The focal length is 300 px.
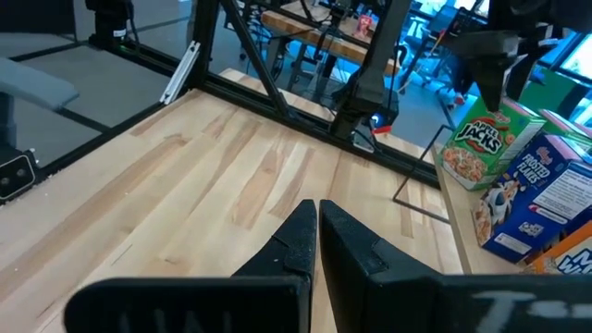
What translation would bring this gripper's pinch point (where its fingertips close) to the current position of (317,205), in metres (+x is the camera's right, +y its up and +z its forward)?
(0.029, -0.051, 0.415)

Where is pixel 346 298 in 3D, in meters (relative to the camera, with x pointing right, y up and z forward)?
(0.012, -0.032, 0.072)

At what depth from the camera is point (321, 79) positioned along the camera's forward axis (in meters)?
3.171

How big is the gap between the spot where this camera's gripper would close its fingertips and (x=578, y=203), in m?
0.298

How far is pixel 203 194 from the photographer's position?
18.33 inches

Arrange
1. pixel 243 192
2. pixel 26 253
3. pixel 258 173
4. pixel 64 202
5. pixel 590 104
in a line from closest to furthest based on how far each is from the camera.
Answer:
pixel 26 253 < pixel 64 202 < pixel 243 192 < pixel 258 173 < pixel 590 104

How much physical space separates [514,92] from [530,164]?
0.482 ft

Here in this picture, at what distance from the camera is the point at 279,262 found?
63 millimetres

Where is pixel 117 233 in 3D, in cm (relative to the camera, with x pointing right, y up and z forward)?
(-22.1, -8.4, 37.0)

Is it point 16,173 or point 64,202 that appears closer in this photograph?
point 16,173

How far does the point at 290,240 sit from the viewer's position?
0.074 m

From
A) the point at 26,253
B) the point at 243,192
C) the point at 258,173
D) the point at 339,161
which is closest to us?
the point at 26,253

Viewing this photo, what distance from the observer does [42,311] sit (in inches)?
11.20

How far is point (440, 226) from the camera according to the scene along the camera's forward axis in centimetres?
59.7

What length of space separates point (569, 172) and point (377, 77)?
0.402 metres

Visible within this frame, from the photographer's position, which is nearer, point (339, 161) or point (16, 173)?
point (16, 173)

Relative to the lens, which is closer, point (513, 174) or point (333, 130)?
point (513, 174)

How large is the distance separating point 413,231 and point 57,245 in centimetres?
53.5

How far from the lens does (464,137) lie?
1.431ft

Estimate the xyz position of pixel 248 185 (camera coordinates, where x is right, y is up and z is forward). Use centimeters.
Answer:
(-8.0, -3.4, 51.5)

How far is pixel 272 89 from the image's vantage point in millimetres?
685

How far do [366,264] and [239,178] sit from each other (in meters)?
0.471

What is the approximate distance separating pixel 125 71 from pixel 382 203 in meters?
0.683

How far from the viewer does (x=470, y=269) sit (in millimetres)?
299

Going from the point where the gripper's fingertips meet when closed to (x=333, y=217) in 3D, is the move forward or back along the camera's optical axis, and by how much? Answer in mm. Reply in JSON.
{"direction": "back", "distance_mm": 20}

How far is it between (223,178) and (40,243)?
0.818ft

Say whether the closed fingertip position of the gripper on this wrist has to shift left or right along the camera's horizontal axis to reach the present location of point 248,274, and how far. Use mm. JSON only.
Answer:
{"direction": "left", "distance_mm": 20}
